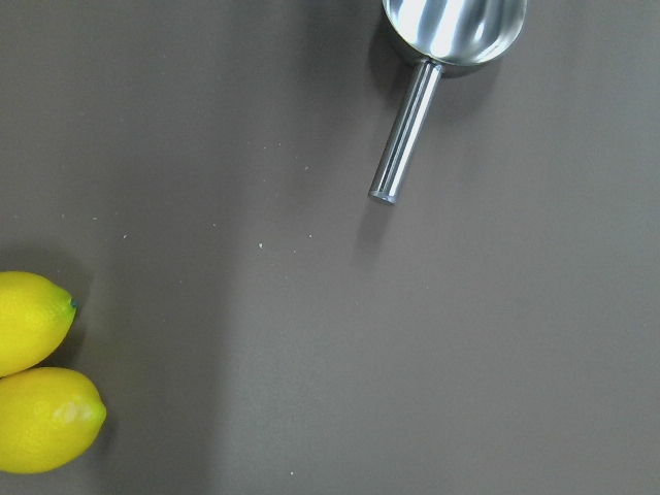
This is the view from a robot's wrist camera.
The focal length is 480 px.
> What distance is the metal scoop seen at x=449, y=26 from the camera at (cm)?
Roughly 31.7 cm from the viewpoint.
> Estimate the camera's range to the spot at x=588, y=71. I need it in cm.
The depth is 35.2 cm.
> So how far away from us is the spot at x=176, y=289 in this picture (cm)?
Depth: 35.3 cm.
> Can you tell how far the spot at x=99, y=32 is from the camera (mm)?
Its depth is about 338 mm.
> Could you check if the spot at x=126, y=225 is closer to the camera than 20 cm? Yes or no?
no
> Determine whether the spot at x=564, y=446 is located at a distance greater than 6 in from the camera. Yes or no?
yes
